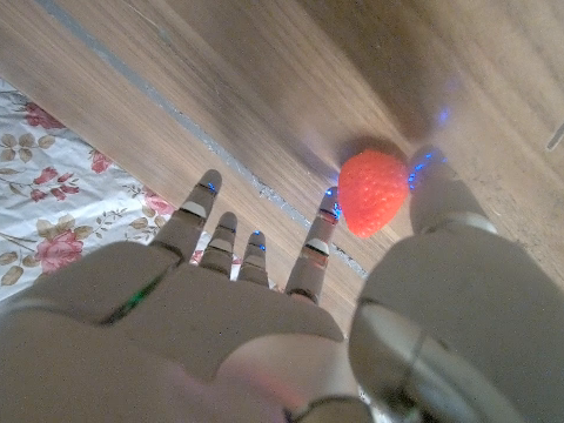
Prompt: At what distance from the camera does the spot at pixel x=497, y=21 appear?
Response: 9.4 cm

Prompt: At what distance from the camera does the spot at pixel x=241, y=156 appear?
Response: 23.5 cm

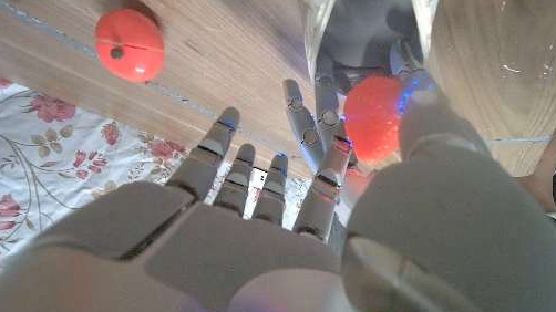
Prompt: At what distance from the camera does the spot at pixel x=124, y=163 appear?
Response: 57.0 cm

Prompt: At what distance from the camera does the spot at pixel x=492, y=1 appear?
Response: 17.2 cm

